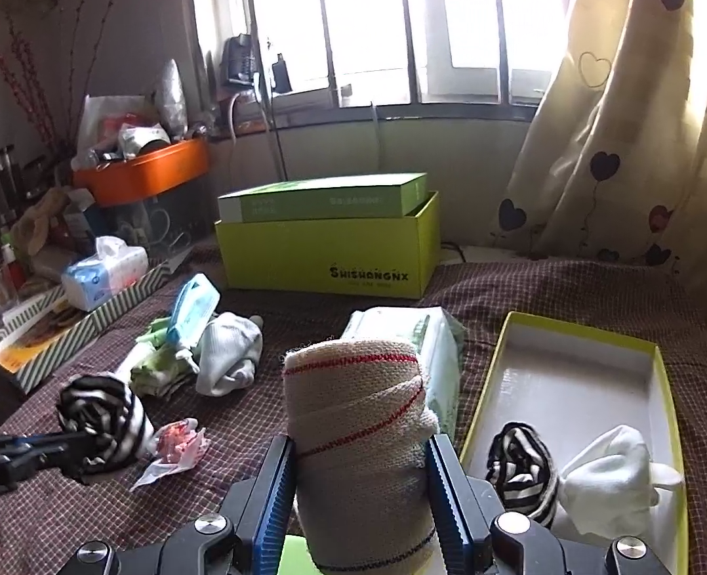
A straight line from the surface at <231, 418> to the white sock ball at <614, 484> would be 29.8 cm long.
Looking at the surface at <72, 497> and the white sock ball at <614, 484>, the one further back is the surface at <72, 497>.
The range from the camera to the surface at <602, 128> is 41.3 cm.
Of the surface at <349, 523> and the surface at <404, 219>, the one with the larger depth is the surface at <404, 219>.
